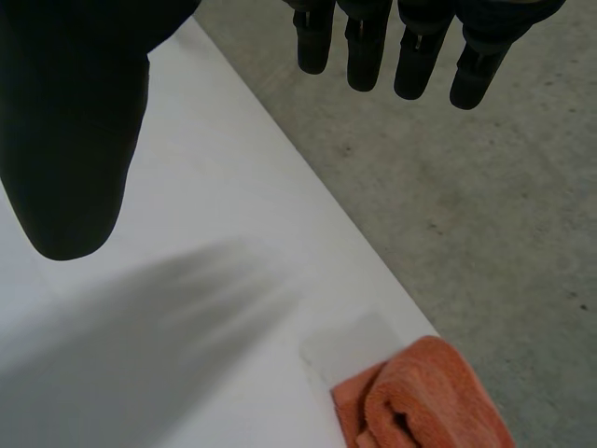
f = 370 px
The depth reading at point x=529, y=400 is 0.610 meters.
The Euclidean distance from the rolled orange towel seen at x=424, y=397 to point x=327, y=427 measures 0.081 meters.
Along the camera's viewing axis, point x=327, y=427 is 0.286 meters out.
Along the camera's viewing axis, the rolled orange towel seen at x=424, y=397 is 0.293 meters out.
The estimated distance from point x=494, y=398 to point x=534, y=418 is 0.064 meters.
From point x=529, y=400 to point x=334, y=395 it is 0.492 meters.
